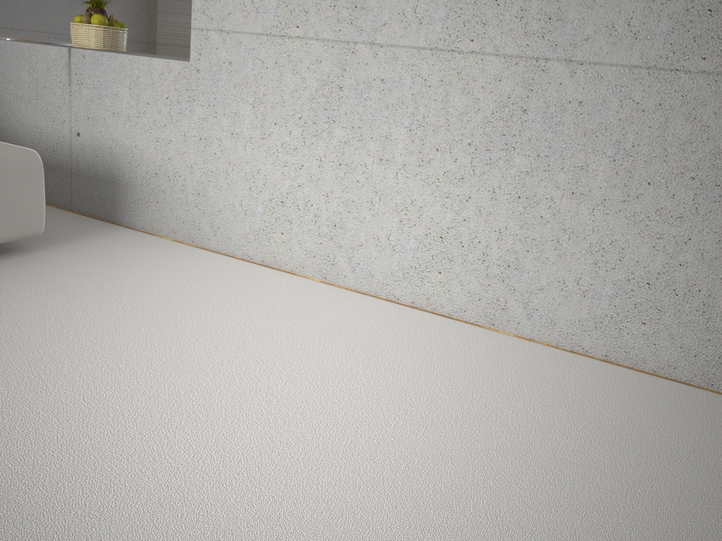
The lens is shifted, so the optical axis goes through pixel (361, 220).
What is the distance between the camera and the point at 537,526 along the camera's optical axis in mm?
1581

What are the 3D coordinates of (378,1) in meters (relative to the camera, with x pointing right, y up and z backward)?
(0.08, 0.98, -2.79)

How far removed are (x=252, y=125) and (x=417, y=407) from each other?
5.80 feet

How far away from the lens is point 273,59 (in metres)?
3.10

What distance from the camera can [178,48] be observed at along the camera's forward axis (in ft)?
28.1

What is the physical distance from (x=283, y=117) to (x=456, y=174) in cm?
95

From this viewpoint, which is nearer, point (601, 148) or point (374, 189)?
point (601, 148)

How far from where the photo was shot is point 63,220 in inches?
148

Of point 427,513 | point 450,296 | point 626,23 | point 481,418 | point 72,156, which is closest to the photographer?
point 427,513

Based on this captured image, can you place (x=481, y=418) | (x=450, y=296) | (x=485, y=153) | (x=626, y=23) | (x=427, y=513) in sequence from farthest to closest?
(x=450, y=296) > (x=485, y=153) > (x=626, y=23) > (x=481, y=418) > (x=427, y=513)

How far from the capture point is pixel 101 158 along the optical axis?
3.78 meters

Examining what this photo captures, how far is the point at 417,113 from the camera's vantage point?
280cm

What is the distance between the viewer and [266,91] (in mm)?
3147

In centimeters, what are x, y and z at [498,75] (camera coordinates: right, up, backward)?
(58, 61, -260)

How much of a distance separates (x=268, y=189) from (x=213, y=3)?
994 millimetres

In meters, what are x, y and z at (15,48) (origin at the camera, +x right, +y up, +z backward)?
(-2.19, 1.09, -3.96)

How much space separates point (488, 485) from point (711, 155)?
1.47 m

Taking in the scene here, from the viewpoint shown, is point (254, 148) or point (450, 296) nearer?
point (450, 296)

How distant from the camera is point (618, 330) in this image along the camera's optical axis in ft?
8.39

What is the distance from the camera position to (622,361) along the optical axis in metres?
2.57

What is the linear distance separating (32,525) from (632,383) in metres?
2.06

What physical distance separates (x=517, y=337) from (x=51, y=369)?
1.85 meters

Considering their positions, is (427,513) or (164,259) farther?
(164,259)
